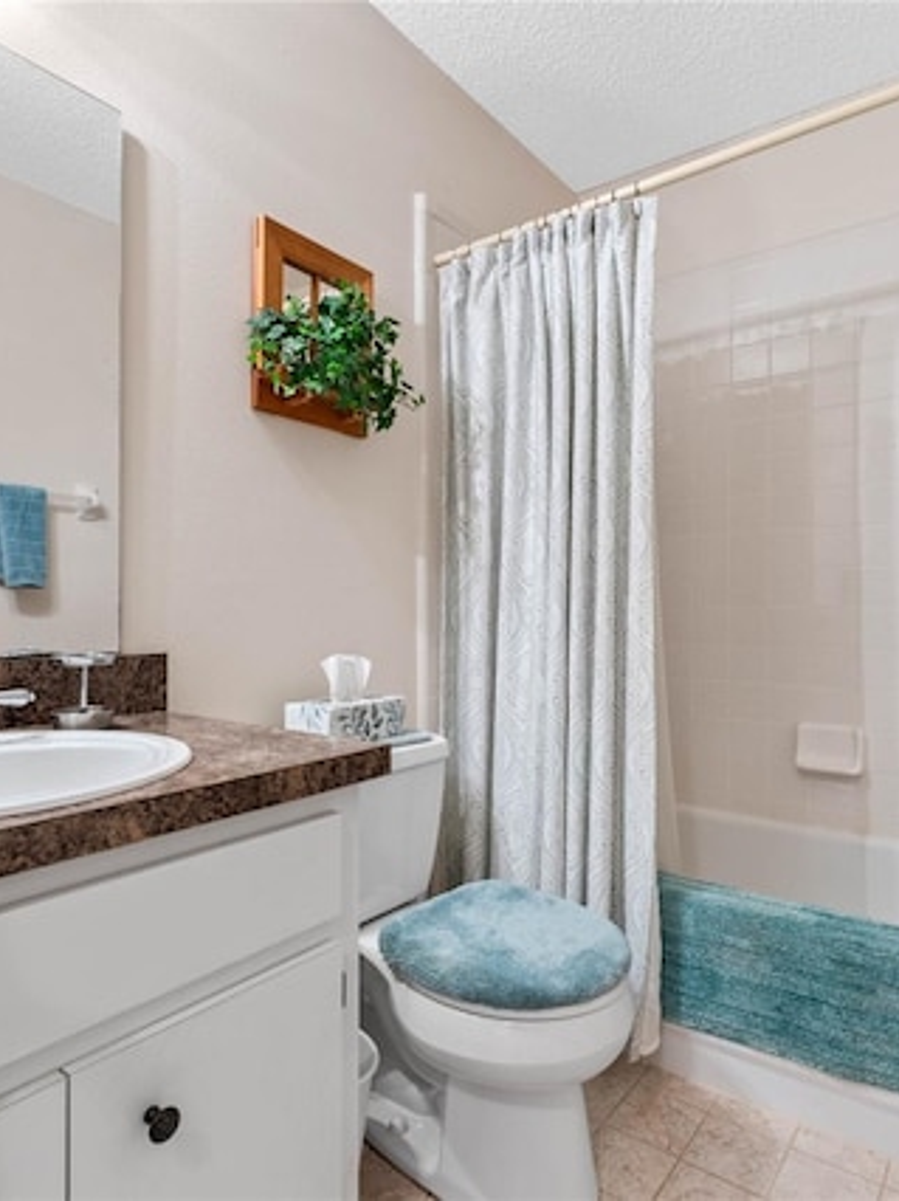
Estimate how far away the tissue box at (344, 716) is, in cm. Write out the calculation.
Edge pixels: (283, 723), (405, 717)
Physical size ≈ 24.4 cm
Apparent size = sqrt((405 - 283)^2 + (723 - 717)^2) = 122 px
Focal length ≈ 760 px
Distance from the camera = focal length * physical size / apparent size = 760 * 24.4 / 122 = 152.0 cm
